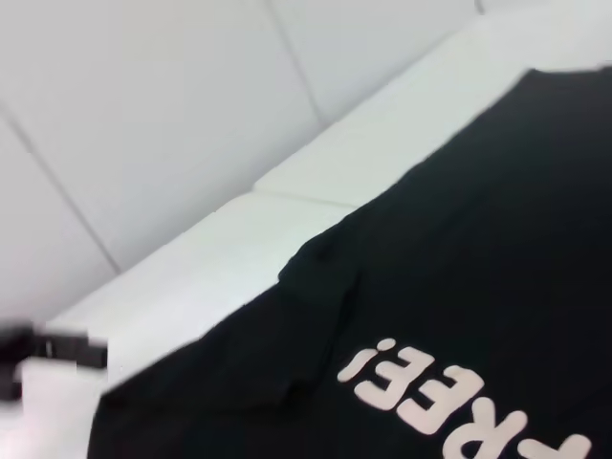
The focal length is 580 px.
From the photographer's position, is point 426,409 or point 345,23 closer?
point 426,409

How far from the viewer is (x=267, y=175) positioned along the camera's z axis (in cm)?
85.6

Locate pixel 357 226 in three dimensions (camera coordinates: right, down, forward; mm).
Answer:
(47, -6, 600)

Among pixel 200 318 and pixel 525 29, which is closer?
pixel 200 318

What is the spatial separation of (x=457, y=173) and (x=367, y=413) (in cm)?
31.4

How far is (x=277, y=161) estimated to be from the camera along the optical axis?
3.044ft

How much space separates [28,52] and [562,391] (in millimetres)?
695

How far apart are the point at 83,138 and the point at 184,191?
0.155 meters

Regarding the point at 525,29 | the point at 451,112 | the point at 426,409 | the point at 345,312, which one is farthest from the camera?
the point at 525,29

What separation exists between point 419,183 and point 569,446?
0.359 m

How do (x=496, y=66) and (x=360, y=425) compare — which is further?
(x=496, y=66)

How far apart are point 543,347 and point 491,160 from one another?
279mm

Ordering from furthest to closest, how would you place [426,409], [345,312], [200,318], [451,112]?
[451,112]
[200,318]
[345,312]
[426,409]

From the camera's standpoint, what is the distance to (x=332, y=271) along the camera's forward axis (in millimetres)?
545

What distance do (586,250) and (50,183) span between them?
64.0 cm

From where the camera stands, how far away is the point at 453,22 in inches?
41.96

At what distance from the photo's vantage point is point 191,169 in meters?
0.855

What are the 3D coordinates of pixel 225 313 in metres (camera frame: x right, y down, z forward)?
(-0.085, 0.080, 0.568)

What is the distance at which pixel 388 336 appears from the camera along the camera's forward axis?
17.26 inches

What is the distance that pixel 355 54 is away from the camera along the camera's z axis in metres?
0.968

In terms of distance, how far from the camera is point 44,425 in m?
0.529

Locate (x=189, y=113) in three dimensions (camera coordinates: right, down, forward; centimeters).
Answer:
(-17.5, -17.0, 83.8)

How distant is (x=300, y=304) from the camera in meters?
0.517
